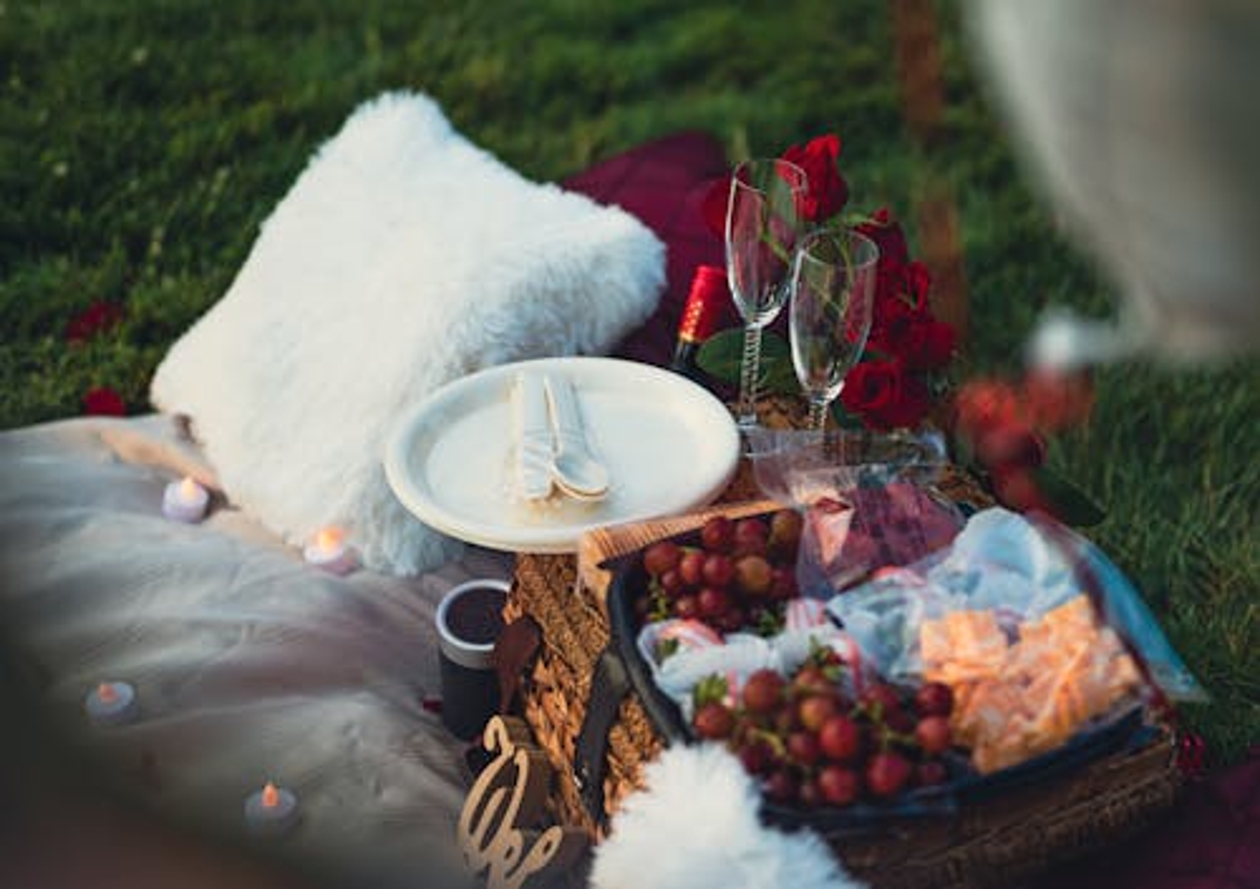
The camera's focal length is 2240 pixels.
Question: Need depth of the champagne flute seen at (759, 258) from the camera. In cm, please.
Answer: 162 centimetres

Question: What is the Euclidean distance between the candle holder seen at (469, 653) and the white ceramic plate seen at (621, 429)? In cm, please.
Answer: 21 centimetres

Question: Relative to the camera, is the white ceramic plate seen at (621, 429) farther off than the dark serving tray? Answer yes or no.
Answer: yes

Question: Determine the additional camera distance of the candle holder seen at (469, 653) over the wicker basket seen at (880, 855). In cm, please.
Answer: 33 centimetres

